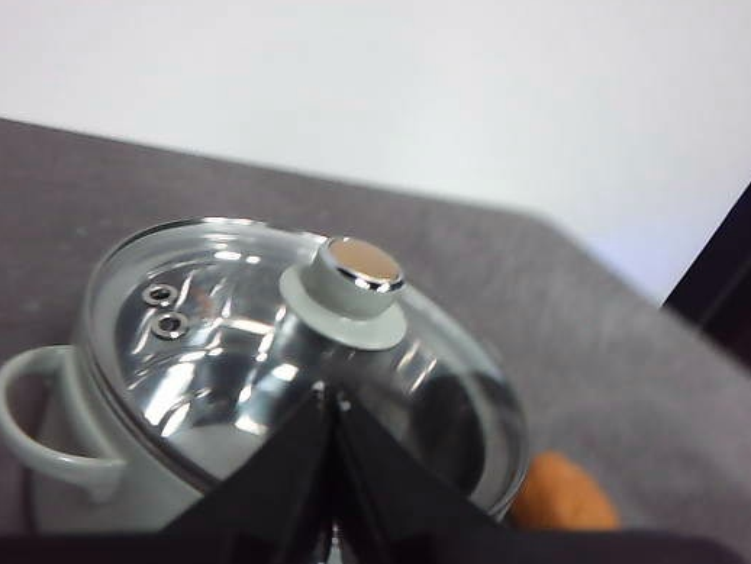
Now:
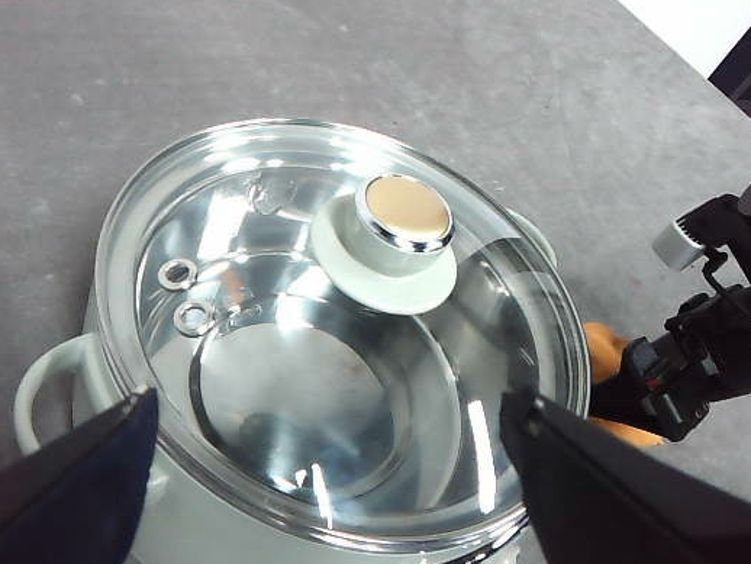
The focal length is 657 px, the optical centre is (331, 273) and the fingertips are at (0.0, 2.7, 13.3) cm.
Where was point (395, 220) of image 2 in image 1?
[355, 267]
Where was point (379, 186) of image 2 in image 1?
[342, 244]
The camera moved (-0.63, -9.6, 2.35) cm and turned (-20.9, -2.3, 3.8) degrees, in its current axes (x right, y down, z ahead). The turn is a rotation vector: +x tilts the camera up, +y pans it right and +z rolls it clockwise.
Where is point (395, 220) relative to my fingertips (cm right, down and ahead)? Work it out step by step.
Same point in image 1: (355, 267)
Lens distortion: small
Corrected for the turn = (355, 267) rotated by (20.9, 2.3, -3.8) degrees = (376, 12)
Disparity in y = 12 - 220 = -208 px
Pixels from centre = 12 - 273 = -261 px
Depth = (focal length * move down - pixels from centre * move ahead) / disparity = (657 * (-9.6) - (-261) * 2.35) / (-208) = (-6307.2 - (-613.35)) / (-208) = -5693.85 / (-208) = 27.4 cm
Right of the camera = (x - centre x) * depth / focal length = (395 - 331) * 27.4 / 657 = 2.7 cm
Down from the camera = (y - centre y) * depth / focal length = (220 - 273) * 27.4 / 657 = -2.2 cm
Offset = (right, down, depth) - fingertips = (2.7, -2.2, 27.4) - (0.0, 2.7, 13.3) = (2.7, -4.9, 14.1) cm
Between the fingers? no
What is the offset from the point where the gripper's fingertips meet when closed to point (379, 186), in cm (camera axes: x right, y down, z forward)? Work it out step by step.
Same point in image 1: (342, 244)
Lens distortion: small
Corrected for the turn = (342, 244) rotated by (20.9, 2.3, -3.8) degrees = (360, -13)
Disparity in y = -13 - 186 = -199 px
Pixels from centre = -13 - 273 = -286 px
Depth = (focal length * move down - pixels from centre * move ahead) / disparity = (657 * (-9.6) - (-286) * 2.35) / (-199) = (-6307.2 - (-672.1)) / (-199) = -5635.1 / (-199) = 28.3 cm
Right of the camera = (x - centre x) * depth / focal length = (379 - 331) * 28.3 / 657 = 2.1 cm
Down from the camera = (y - centre y) * depth / focal length = (186 - 273) * 28.3 / 657 = -3.7 cm
Offset = (right, down, depth) - fingertips = (2.1, -3.7, 28.3) - (0.0, 2.7, 13.3) = (2.1, -6.4, 15.0) cm
Between the fingers? no
